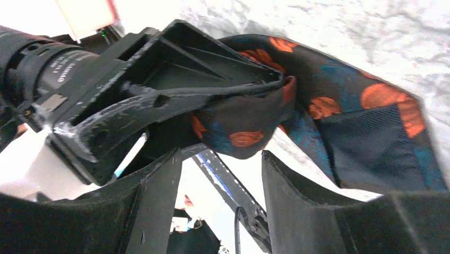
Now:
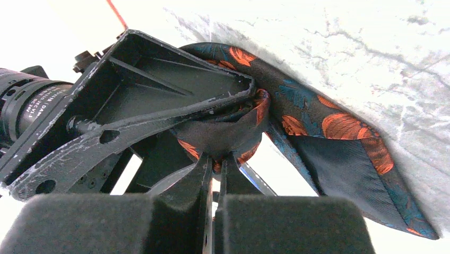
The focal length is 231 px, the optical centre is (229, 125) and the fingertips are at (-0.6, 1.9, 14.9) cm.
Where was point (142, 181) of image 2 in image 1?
[149, 153]
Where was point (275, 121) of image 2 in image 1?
[301, 107]
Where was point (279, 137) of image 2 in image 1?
[300, 125]
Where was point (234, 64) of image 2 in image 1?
[272, 52]
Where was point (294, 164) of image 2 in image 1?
[312, 150]
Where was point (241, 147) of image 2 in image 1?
[266, 126]
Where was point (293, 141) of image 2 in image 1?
[318, 124]
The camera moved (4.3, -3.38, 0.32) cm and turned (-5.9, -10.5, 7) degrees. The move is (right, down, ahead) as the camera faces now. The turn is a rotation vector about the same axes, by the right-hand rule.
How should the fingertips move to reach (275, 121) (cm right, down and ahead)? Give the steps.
Match in image 1: (301, 107)
Lens distortion: small
With the camera's turn undone = (301, 107) rotated by (5.9, 10.5, -7) degrees = (348, 68)
Disparity in x = 348 - 275 = 73 px
Pixels from centre = 348 - 229 = 119 px
Depth = (focal length · move right - pixels from centre · move ahead) / disparity = (231 · 4.3 - 119 · 0.32) / 73 = (993.3 - 38.08) / 73 = 955.22 / 73 = 13.1 cm
Right of the camera = (x - centre x) · depth / focal length = (275 - 229) · 13.1 / 231 = 2.6 cm
Down from the camera = (y - centre y) · depth / focal length = (121 - 125) · 13.1 / 231 = -0.2 cm
From the fingertips = (right, down, depth) - fingertips = (2.6, -0.2, 13.1) - (-0.6, 1.9, 14.9) = (3.2, -2.1, -1.8) cm
Between the fingers? no
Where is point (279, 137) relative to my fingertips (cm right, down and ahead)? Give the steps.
Match in image 1: (300, 125)
Lens distortion: small
With the camera's turn undone = (300, 125) rotated by (5.9, 10.5, -7) degrees = (348, 88)
Disparity in x = 348 - 279 = 69 px
Pixels from centre = 348 - 229 = 119 px
Depth = (focal length · move right - pixels from centre · move ahead) / disparity = (231 · 4.3 - 119 · 0.32) / 69 = (993.3 - 38.08) / 69 = 955.22 / 69 = 13.8 cm
Right of the camera = (x - centre x) · depth / focal length = (279 - 229) · 13.8 / 231 = 3.0 cm
Down from the camera = (y - centre y) · depth / focal length = (137 - 125) · 13.8 / 231 = 0.7 cm
From the fingertips = (right, down, depth) - fingertips = (3.0, 0.7, 13.8) - (-0.6, 1.9, 14.9) = (3.6, -1.2, -1.1) cm
Between the fingers? maybe
